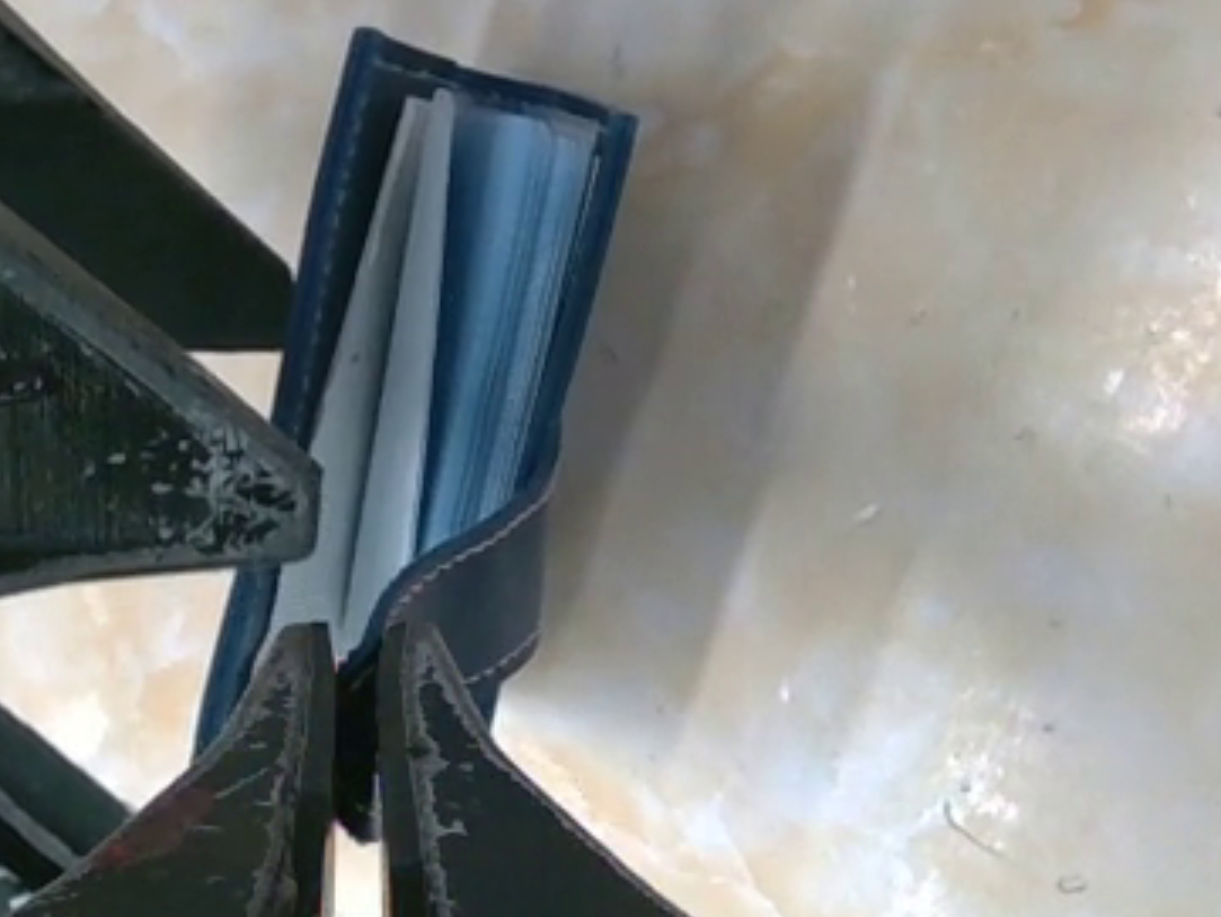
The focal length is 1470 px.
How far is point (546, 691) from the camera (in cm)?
24.9
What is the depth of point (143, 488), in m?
0.159
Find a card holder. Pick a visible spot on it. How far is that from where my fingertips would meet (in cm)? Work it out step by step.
Where the fingertips would meet: at (367, 653), depth ~ 14.9 cm
Card holder: at (509, 302), depth ~ 17.5 cm
Ahead = object depth - fingertip depth = 17.5 - 14.9 = 2.6 cm
Right of the fingertips ~ 1.6 cm
Down from the fingertips ~ -3.8 cm
Straight-line distance = sqrt(ahead**2 + right**2 + down**2) = sqrt(2.6**2 + 1.6**2 + (-3.8)**2) = 4.9 cm
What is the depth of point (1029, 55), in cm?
19.7
